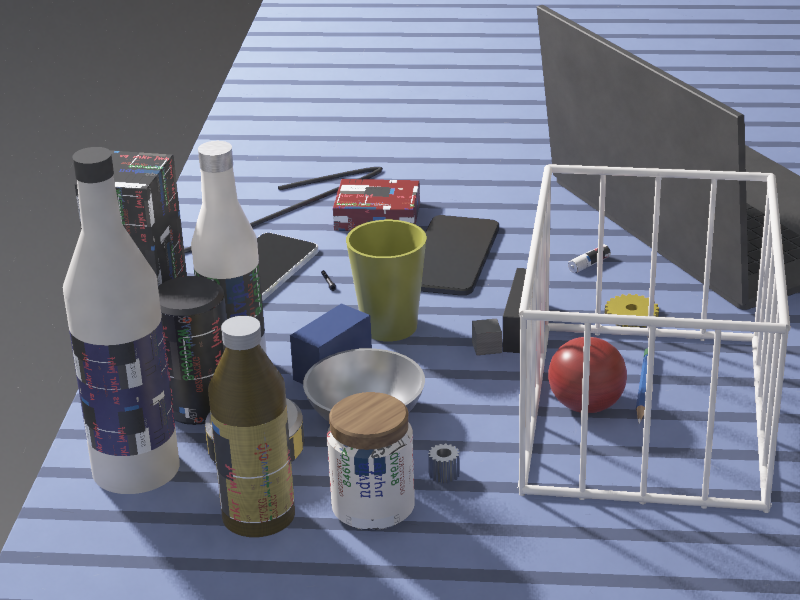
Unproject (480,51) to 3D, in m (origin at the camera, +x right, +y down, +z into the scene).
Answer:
(0.110, -0.339, 2.216)

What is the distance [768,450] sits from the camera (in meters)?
1.369

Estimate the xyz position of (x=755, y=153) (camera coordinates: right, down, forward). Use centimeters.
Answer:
(41.3, -17.0, 189.0)

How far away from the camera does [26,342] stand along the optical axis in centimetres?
276.8

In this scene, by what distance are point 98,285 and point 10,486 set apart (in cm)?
121.5

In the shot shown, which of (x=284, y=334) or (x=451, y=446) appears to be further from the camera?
(x=284, y=334)

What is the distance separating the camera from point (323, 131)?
2.008m

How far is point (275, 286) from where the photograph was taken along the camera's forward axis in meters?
1.672

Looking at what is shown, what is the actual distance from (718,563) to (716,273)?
0.418 meters

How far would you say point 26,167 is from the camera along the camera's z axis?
3.361 meters

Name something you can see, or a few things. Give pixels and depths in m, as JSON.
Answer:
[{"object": "bottle", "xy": [118, 342], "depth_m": 1.309}, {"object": "phone", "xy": [456, 253], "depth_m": 1.714}]

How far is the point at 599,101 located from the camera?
1.704m

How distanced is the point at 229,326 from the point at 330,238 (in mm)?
517

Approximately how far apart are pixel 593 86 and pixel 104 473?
0.669 metres

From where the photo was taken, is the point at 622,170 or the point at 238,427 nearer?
the point at 238,427

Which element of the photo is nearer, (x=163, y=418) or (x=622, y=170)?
(x=163, y=418)

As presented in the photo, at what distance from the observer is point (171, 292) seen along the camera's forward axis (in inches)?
56.50

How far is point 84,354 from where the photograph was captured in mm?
1322
